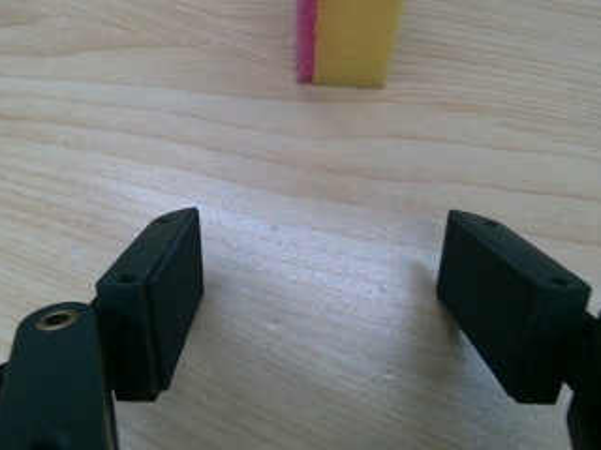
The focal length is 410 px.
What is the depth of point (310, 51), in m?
0.131
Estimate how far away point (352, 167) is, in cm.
12.7
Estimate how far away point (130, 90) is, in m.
0.142
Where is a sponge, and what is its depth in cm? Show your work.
Pixel: (346, 27)
Edge pixels: (297, 44), (393, 44)
Size in the image = 393 − 297 = 96 px
Real size ≈ 3.0 cm
Distance = focal length × real size / size in the image = 410 × 3.0 / 96 = 12.8 cm
